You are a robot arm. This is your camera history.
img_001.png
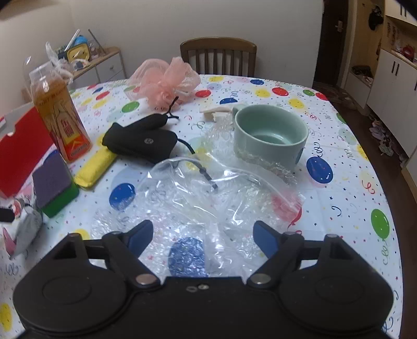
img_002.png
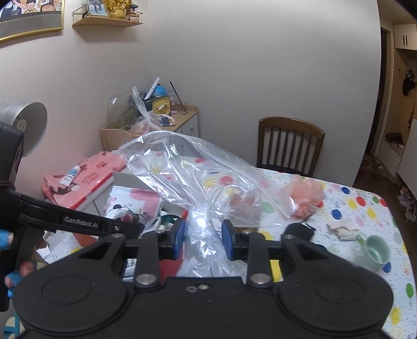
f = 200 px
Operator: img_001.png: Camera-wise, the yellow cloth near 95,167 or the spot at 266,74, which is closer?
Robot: The yellow cloth near 95,167.
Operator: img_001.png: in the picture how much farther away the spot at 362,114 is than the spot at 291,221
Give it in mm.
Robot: Around 1533 millimetres.
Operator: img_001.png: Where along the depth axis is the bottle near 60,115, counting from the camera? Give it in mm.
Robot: Around 234 millimetres.
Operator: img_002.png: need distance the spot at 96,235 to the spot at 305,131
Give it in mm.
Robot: Around 1238 millimetres.
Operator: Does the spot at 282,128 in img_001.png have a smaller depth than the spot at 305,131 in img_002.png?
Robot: Yep.
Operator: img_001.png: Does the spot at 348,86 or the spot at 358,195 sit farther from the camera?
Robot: The spot at 348,86.
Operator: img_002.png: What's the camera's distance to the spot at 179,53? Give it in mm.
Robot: Around 1104 millimetres.
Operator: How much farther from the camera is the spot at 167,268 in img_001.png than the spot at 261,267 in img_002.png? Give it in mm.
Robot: 106 millimetres.
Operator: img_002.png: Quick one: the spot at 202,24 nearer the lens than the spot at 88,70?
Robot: Nope.
